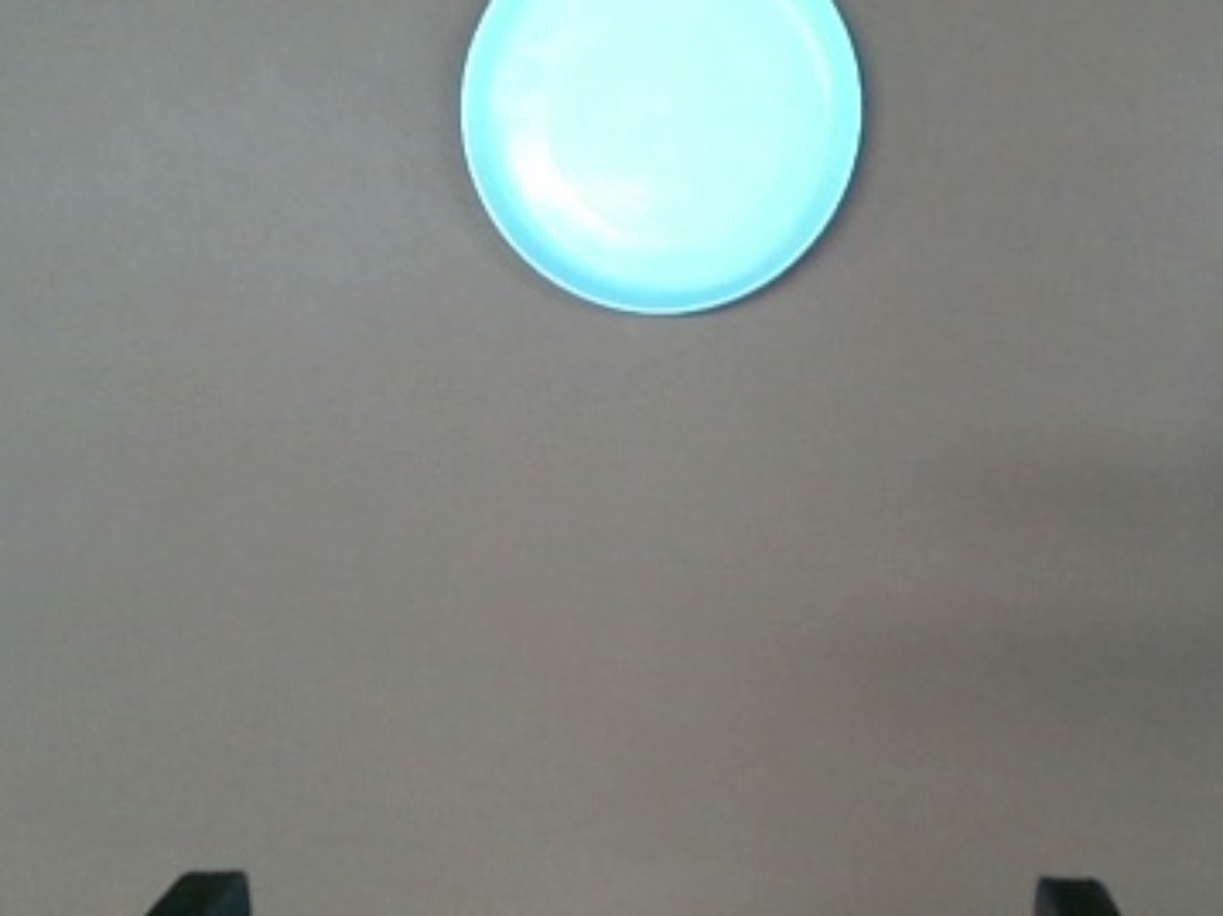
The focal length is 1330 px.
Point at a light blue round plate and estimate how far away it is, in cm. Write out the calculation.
Pixel: (664, 104)
Edges: (462, 109), (859, 109)
Size in pixels = 859 - 462 = 397 px
True size ≈ 18.4 cm
Distance = focal length · true size / size in pixels = 1330 · 18.4 / 397 = 61.6 cm
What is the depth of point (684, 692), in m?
0.662
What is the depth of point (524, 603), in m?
0.659
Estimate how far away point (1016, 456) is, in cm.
64.4
